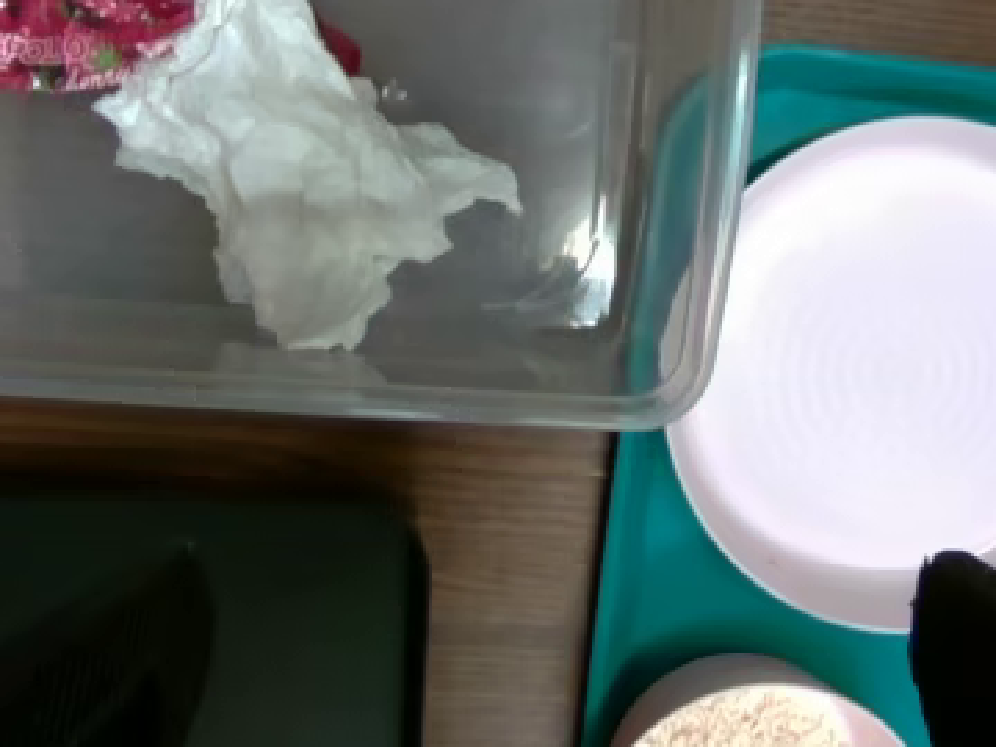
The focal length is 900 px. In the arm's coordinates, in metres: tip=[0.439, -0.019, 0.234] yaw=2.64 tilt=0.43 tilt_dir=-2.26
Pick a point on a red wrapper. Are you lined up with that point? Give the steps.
Red wrapper: at (62, 4)
Going straight down, the gripper lands at: (507, 337)
Offset right in the image ≈ -0.136 m
Offset up in the image ≈ 0.104 m
Image right, in the arm's axes = (cos(yaw), sin(yaw)) = (cos(2.64), sin(2.64)) = (-0.877, 0.481)
Image up, in the arm's axes = (-sin(yaw), cos(yaw)) = (-0.481, -0.877)
Move = offset right × image right + offset up × image up = -0.136 × (-0.877, 0.481) + 0.104 × (-0.481, -0.877) = (0.069, -0.157) m
Target = tip + move = (0.439, -0.019) + (0.069, -0.157) = (0.508, -0.176) m
Distance to move = √(0.069² + (-0.157)²) = 0.171 m
Lined up (within 0.02 m)? 0.171 ≥ 0.02, so no
